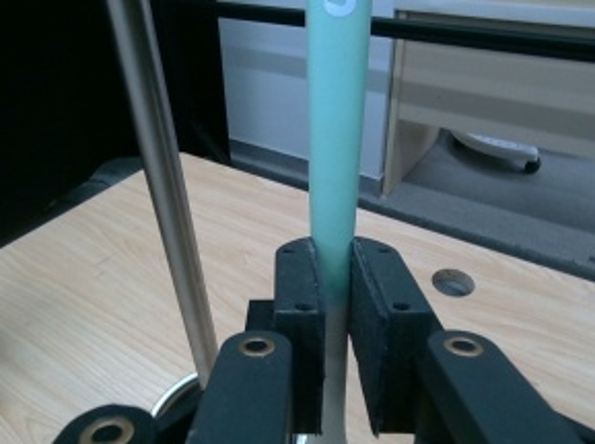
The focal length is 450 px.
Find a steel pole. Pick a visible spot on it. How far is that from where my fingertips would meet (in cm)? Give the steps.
Where the fingertips would meet: at (329, 272), depth ≈ 11.2 cm
Steel pole: at (157, 175), depth ≈ 22.6 cm
Ahead = object depth - fingertip depth = 22.6 - 11.2 = 11.4 cm
Right of the fingertips ≈ -7.8 cm
Down from the fingertips ≈ -4.2 cm
Straight-line distance = √(ahead² + right² + down²) = √(11.4² + (-7.8)² + (-4.2)²) = 14.4 cm
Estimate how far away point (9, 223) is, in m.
1.69
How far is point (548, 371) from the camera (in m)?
0.43
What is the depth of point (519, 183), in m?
1.81
